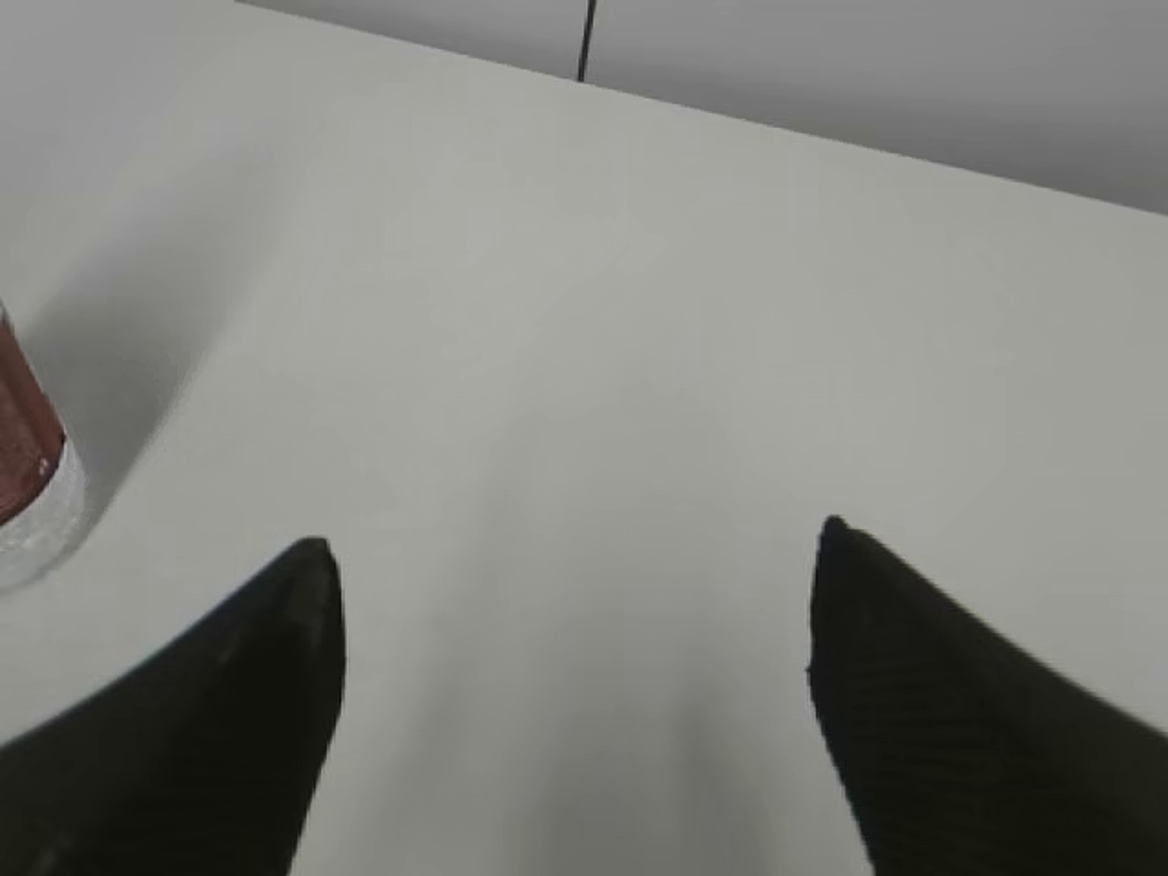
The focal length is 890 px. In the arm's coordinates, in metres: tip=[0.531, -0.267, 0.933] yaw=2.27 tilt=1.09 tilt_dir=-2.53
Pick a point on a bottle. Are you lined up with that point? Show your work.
Bottle: at (42, 482)
Spot straight below the gripper: (476, 845)
Error right in the picture ≈ -0.127 m
Error up in the picture ≈ 0.086 m
Picture right, in the arm's axes = (cos(yaw), sin(yaw)) = (cos(2.27), sin(2.27)) = (-0.644, 0.765)
Picture up, in the arm's axes = (-sin(yaw), cos(yaw)) = (-0.765, -0.644)
Move = error right · picture right + error up · picture up = -0.127 · (-0.644, 0.765) + 0.086 · (-0.765, -0.644) = (0.016, -0.153) m
Target = tip + move = (0.531, -0.267) + (0.016, -0.153) = (0.547, -0.420) m
Length of the move = √(0.016² + (-0.153)²) = 0.154 m
Lined up (within 0.02 m)? 0.154 ≥ 0.02, so no
